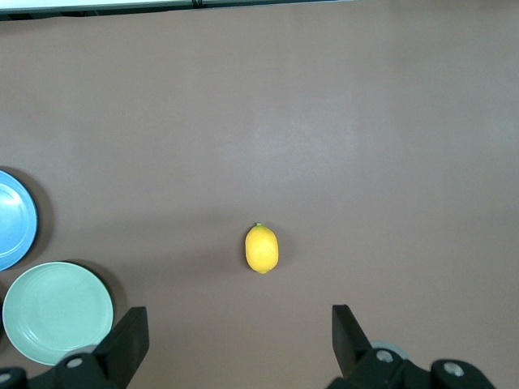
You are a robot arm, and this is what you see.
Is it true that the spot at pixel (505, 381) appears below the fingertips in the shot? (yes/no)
Yes
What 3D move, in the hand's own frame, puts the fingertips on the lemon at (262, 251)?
1.6 cm to the right, then 8.3 cm down, then 38.1 cm forward
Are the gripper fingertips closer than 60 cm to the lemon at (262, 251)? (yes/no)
Yes
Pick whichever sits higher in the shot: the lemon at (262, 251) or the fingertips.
The lemon at (262, 251)
